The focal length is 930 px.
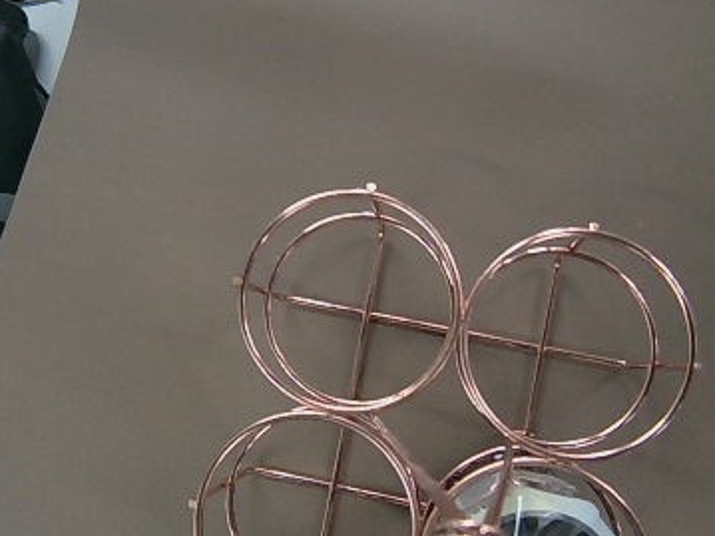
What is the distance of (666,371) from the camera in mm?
458

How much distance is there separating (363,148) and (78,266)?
0.160 metres

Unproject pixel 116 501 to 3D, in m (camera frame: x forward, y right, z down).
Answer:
(0.466, -0.123, 0.119)

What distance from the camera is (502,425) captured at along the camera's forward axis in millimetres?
453

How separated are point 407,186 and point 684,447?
186 millimetres

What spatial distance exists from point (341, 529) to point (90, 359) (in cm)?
15.5

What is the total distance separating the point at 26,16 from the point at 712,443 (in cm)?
48.2

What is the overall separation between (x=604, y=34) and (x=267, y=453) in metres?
0.271

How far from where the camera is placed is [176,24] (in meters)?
0.490

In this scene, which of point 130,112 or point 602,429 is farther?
point 130,112

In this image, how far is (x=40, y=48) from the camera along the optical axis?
0.600 m

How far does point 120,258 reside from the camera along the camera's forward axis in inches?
18.84

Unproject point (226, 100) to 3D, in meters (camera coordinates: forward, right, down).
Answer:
(0.484, -0.069, -0.088)

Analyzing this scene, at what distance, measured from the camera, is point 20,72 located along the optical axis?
52.8 cm

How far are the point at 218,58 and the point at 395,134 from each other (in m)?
0.102

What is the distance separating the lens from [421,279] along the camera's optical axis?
46.9 cm

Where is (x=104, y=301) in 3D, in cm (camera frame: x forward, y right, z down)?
(47.7, -13.2, 1.8)

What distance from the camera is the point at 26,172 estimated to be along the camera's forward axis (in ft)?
1.596

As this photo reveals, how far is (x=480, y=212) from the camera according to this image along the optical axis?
18.53 inches
